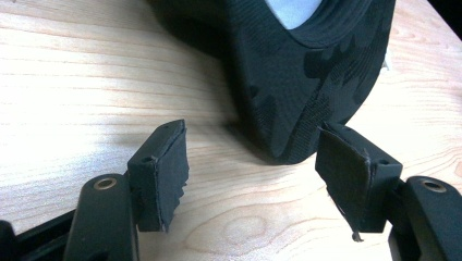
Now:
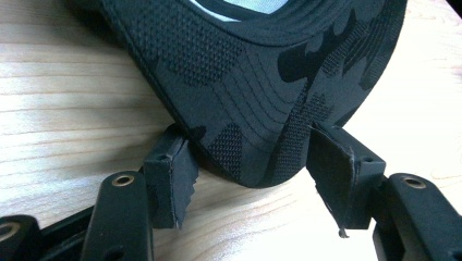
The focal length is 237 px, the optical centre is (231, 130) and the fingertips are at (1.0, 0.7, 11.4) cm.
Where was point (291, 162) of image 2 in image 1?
[302, 148]
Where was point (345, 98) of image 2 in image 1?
[342, 106]
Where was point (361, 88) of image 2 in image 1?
[353, 102]
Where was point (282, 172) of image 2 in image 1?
[295, 154]
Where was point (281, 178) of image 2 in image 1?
[294, 159]
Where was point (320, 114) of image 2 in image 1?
[325, 114]
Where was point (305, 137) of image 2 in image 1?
[313, 130]
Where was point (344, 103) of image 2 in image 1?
[341, 111]
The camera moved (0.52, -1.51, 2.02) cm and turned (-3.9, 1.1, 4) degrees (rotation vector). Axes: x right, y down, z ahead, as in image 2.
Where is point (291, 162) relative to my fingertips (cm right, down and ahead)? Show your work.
Same point in image 1: (302, 148)
Lens distortion: small
Without the rotation = (302, 148) rotated by (3.9, -1.1, -4) degrees = (297, 127)
Shift in y = 127 - 162 = -35 px
Pixels from centre = 127 - 130 = -3 px
Depth = (focal length * move down - pixels from centre * move ahead) / shift = (237 * (-1.51) - (-3) * 2.02) / (-35) = (-357.87 - (-6.06)) / (-35) = -351.81 / (-35) = 10.1 cm
Right of the camera = (x - centre x) * depth / focal length = (291 - 231) * 10.1 / 237 = 2.6 cm
Down from the camera = (y - centre y) * depth / focal length = (162 - 130) * 10.1 / 237 = 1.4 cm
From the fingertips = (right, down, depth) - fingertips = (2.6, 1.4, 10.1) - (1.0, 0.7, 11.4) = (1.6, 0.7, -1.3) cm
Between the fingers? yes
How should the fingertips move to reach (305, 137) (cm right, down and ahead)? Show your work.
Same point in image 1: (313, 130)
Lens distortion: small
Without the rotation = (313, 130) rotated by (3.9, -1.1, -4) degrees = (307, 108)
Shift in y = 108 - 137 = -29 px
Pixels from centre = 108 - 130 = -22 px
Depth = (focal length * move down - pixels from centre * move ahead) / shift = (237 * (-1.51) - (-22) * 2.02) / (-29) = (-357.87 - (-44.44)) / (-29) = -313.43 / (-29) = 10.8 cm
Right of the camera = (x - centre x) * depth / focal length = (305 - 231) * 10.8 / 237 = 3.4 cm
Down from the camera = (y - centre y) * depth / focal length = (137 - 130) * 10.8 / 237 = 0.3 cm
From the fingertips = (right, down, depth) - fingertips = (3.4, 0.3, 10.8) - (1.0, 0.7, 11.4) = (2.4, -0.4, -0.6) cm
Between the fingers? maybe
